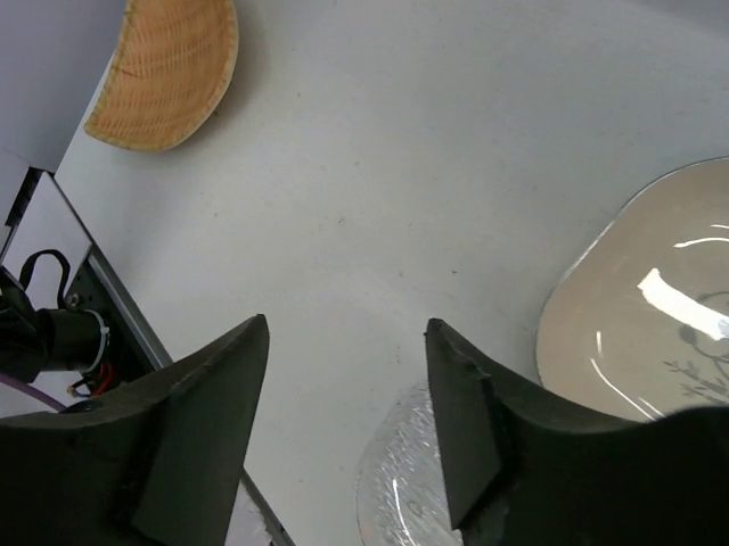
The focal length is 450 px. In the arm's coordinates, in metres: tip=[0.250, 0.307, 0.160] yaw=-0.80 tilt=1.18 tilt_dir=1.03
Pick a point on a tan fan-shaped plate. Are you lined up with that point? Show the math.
Tan fan-shaped plate: at (633, 336)
Going straight down, the gripper lands at: (478, 351)
Gap right in the picture ≈ 0.081 m
Gap up in the picture ≈ 0.005 m
Picture right, in the arm's axes = (cos(yaw), sin(yaw)) = (cos(-0.80), sin(-0.80)) = (0.697, -0.717)
Picture up, in the arm's axes = (-sin(yaw), cos(yaw)) = (0.717, 0.697)
Move = gap right × picture right + gap up × picture up = 0.081 × (0.697, -0.717) + 0.005 × (0.717, 0.697) = (0.060, -0.055) m
Goal = tip + move = (0.250, 0.307) + (0.060, -0.055) = (0.310, 0.252) m
Length of the move = √(0.060² + (-0.055)²) = 0.081 m
Lined up (within 0.02 m)? 0.081 ≥ 0.02, so no
